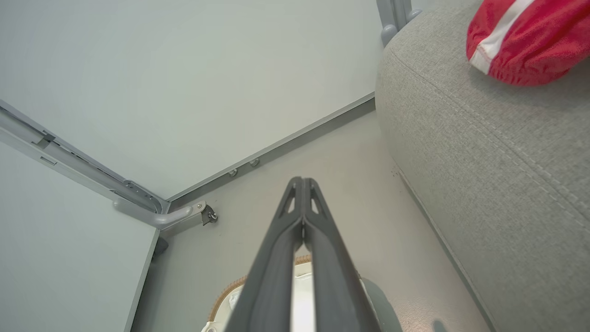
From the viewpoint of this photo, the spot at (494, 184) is 17.2 cm away.
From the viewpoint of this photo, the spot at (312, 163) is 70.4 cm away.
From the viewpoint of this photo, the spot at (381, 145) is 61.4 cm away.
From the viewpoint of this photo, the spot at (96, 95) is 55.9 cm away.
